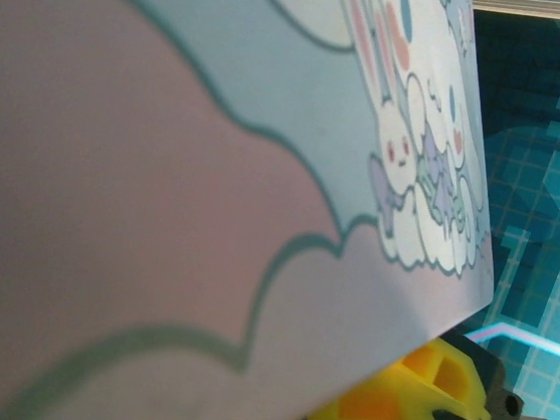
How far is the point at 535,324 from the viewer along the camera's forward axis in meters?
0.578

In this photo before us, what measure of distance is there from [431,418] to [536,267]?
2.122 ft

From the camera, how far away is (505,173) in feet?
2.028

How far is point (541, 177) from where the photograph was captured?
59.8 cm

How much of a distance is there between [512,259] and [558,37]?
14.00 inches

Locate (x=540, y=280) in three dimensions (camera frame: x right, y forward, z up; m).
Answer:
(0.396, 0.583, -0.108)

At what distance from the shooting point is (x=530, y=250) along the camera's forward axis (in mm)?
592

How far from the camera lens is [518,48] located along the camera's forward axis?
63.0cm

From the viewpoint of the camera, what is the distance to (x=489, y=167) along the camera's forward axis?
628 millimetres

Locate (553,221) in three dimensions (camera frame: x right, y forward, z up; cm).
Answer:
(41.6, 58.5, -1.8)

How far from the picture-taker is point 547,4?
1.978 ft

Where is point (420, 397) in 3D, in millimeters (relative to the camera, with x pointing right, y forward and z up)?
(23, 64, -31)

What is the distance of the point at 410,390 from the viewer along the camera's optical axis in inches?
2.60

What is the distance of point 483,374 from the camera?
120mm
